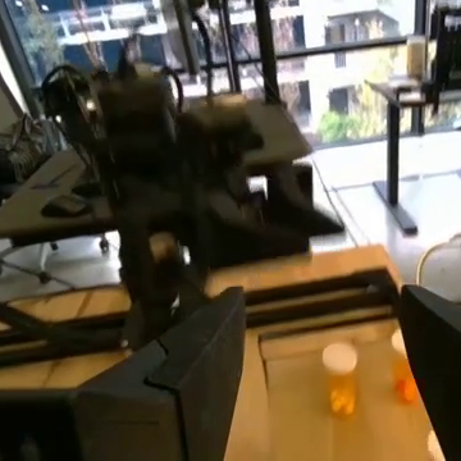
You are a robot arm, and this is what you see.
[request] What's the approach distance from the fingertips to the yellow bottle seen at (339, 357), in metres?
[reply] Approximately 0.170 m.
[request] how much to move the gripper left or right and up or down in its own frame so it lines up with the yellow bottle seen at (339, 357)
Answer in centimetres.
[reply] You'd move 2.8 cm to the right and 14.9 cm down.
